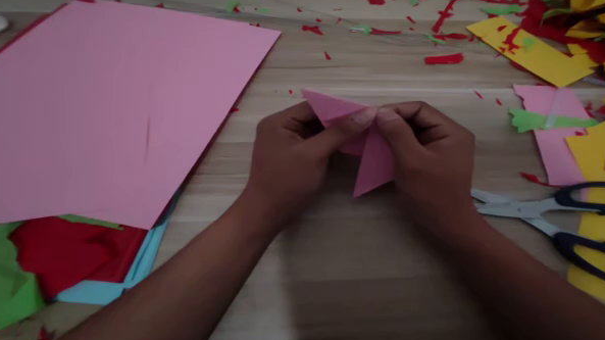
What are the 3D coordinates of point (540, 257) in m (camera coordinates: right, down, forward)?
(0.189, 0.092, 0.244)

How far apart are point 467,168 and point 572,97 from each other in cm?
22.2

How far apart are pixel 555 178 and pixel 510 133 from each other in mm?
65

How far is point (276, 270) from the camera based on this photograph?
25.6 centimetres

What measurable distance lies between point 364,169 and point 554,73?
0.914 feet

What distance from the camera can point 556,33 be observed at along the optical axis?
0.33 meters

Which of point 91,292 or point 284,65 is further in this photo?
point 284,65

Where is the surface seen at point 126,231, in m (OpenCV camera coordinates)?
(-0.127, 0.057, 0.265)

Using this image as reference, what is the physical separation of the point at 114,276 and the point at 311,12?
39.1 cm

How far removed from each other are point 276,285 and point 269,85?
9.34 inches

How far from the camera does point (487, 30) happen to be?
33.7 cm

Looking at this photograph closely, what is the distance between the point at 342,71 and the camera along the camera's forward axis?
1.073ft

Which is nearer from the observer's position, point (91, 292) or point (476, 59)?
point (91, 292)

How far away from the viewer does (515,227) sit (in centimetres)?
25.1

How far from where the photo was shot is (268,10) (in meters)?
0.36

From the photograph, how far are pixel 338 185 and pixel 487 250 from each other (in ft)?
0.42

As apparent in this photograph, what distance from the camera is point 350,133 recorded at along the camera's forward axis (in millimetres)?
206

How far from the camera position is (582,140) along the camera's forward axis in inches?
10.72

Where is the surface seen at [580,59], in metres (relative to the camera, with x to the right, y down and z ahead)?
(0.321, -0.169, 0.311)

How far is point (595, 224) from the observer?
0.810 feet
